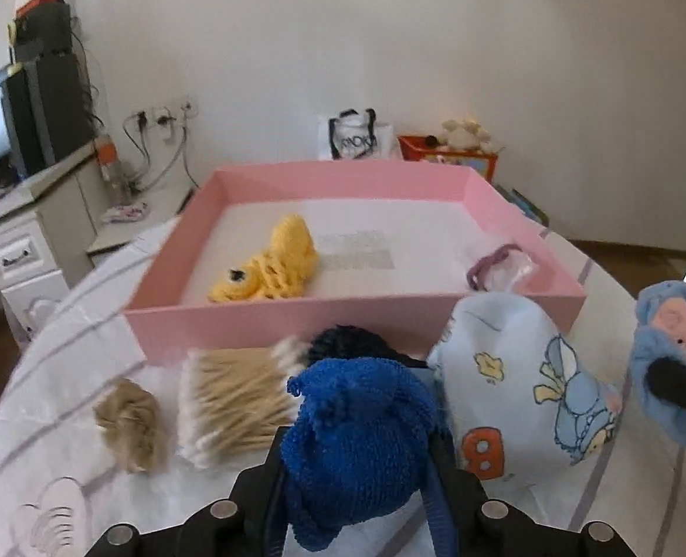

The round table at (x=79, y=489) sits 0.15m from the camera.
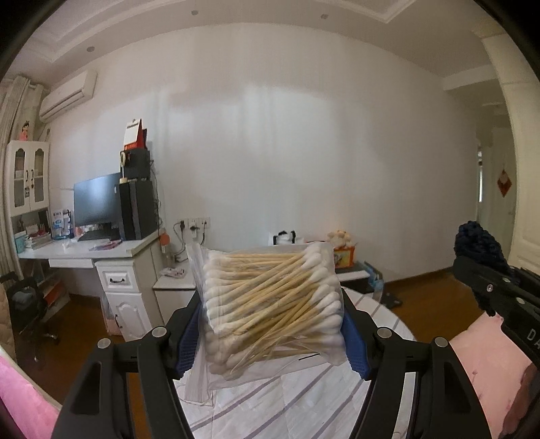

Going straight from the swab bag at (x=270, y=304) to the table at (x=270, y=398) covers 0.28m.
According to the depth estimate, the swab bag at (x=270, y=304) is 0.10m from the camera.
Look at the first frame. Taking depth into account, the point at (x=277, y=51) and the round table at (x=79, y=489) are 1.30m apart.
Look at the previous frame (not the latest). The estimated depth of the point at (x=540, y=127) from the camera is 1.34m.
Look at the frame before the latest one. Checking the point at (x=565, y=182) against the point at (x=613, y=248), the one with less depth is the point at (x=565, y=182).
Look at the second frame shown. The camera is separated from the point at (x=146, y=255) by 1.21m.
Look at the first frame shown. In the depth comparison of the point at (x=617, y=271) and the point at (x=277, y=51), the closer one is the point at (x=277, y=51).
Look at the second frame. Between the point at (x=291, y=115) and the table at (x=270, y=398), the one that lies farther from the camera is the point at (x=291, y=115).
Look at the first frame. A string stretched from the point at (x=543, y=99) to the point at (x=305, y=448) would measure 1.67m.
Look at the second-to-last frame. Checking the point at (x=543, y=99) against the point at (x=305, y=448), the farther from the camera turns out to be the point at (x=543, y=99).
